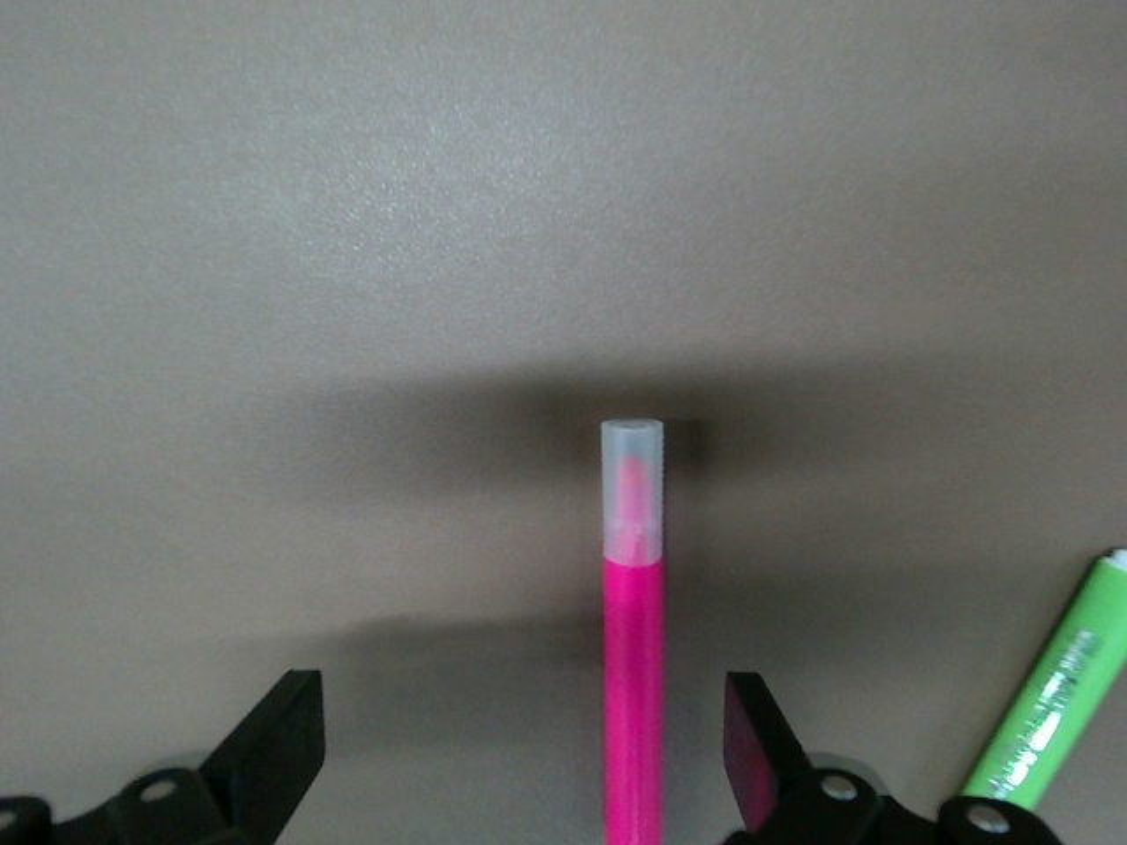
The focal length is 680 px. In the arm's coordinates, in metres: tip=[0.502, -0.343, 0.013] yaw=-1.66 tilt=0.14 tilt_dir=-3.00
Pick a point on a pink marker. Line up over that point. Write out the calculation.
Pink marker: at (631, 669)
Going straight down, the gripper lands at: (528, 645)
Offset right in the image ≈ 0.026 m
Offset up in the image ≈ -0.002 m
Image right, in the arm's axes = (cos(yaw), sin(yaw)) = (cos(-1.66), sin(-1.66)) = (-0.089, -0.996)
Image up, in the arm's axes = (-sin(yaw), cos(yaw)) = (0.996, -0.089)
Move = offset right * image right + offset up * image up = 0.026 * (-0.089, -0.996) + (-0.002) * (0.996, -0.089) = (-0.004, -0.026) m
New position = tip + move = (0.502, -0.343) + (-0.004, -0.026) = (0.498, -0.369) m
Distance to move = sqrt((-0.004)^2 + (-0.026)^2) = 0.026 m
Lined up before the move (within 0.02 m)? 0.026 >= 0.02, so no
